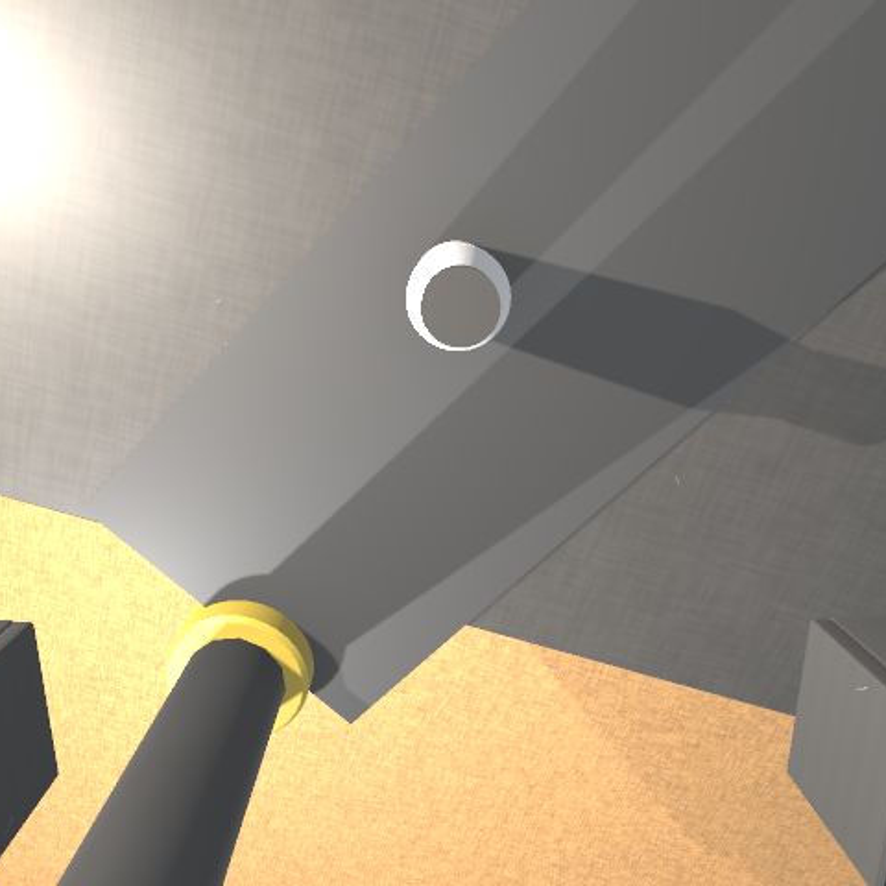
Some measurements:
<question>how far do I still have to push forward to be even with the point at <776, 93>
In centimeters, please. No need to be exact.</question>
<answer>29cm</answer>
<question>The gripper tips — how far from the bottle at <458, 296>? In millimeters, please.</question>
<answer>193mm</answer>
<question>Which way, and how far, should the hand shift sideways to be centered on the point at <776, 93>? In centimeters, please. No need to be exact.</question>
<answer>17cm right</answer>
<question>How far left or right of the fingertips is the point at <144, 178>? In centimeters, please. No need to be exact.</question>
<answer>14cm left</answer>
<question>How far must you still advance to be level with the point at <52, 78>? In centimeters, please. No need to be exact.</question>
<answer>31cm</answer>
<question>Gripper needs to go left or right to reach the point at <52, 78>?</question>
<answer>left</answer>
